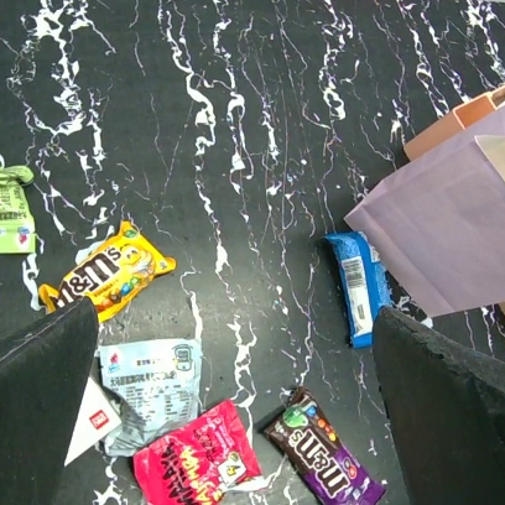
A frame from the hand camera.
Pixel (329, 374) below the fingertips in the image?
Yes.
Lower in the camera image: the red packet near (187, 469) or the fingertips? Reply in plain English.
In the camera image, the red packet near (187, 469) appears lower than the fingertips.
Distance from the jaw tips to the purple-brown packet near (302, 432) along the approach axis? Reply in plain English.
Approximately 80 millimetres.
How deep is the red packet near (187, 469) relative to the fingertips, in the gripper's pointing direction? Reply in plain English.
Looks like 42 millimetres.
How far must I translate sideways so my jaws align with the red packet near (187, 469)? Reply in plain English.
It's 40 millimetres to the left.
